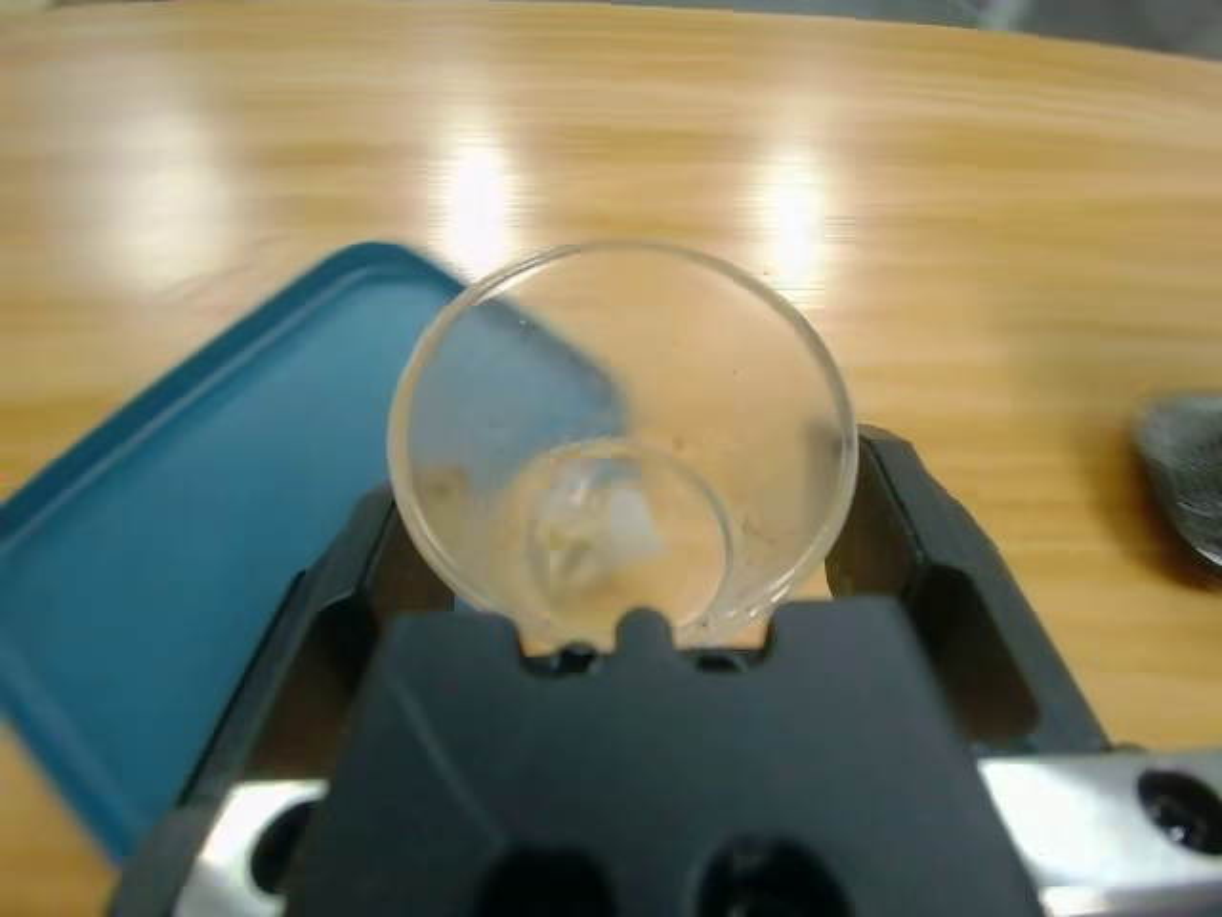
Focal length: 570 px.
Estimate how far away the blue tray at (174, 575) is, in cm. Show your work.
True span ≈ 23.0 cm
Opposite edges: (28, 742), (353, 249)
Apparent span = √((353 - 28)² + (742 - 249)²) = 590 px
Depth = focal length × true span / apparent span = 570 × 23.0 / 590 = 22.2 cm
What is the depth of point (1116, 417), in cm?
26.5
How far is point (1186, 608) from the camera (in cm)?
22.8
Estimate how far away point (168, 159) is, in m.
0.30
